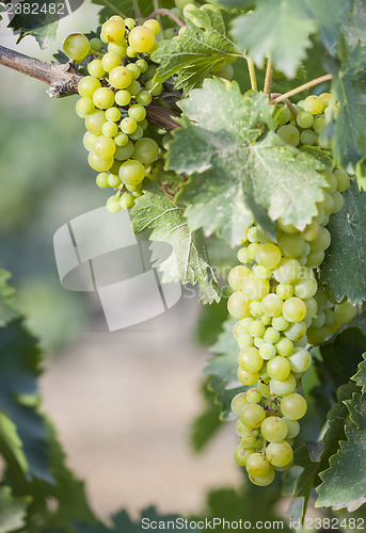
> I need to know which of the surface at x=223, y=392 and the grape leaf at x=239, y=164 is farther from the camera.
the surface at x=223, y=392
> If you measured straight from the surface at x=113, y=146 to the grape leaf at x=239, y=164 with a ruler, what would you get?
9.0 centimetres
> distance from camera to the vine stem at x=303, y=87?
53.1 centimetres
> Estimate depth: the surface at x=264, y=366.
55.8 centimetres
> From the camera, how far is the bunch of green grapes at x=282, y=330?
54.9 centimetres
